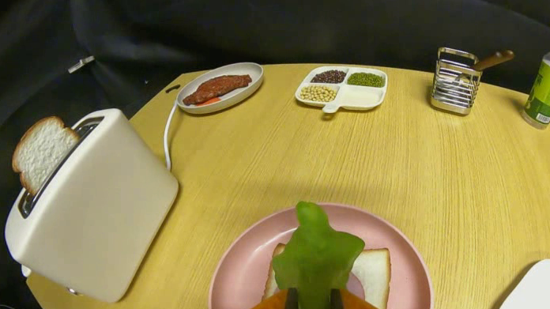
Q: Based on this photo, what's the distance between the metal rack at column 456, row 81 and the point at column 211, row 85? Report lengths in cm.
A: 49.9
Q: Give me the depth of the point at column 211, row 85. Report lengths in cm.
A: 57.4
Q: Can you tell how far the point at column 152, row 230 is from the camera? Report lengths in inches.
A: 11.9
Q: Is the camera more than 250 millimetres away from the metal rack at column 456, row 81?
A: Yes.
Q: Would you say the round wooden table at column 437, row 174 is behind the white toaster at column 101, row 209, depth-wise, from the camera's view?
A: Yes.
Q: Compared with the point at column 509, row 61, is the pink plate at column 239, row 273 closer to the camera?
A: Yes.
